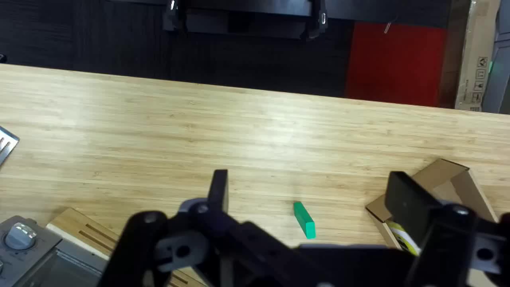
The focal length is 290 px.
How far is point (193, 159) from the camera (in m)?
0.538
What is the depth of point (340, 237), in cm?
59.2
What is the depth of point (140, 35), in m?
1.282
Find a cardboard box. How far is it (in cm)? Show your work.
Pixel: (480, 27)
Edge pixels: (463, 52), (492, 56)
Size in the image = √((492 − 463)² + (56 − 52)²) = 29 px
Physical size ≈ 13.1 cm
Distance = focal length × physical size ÷ size in the image = 290 × 13.1 ÷ 29 = 131.0 cm
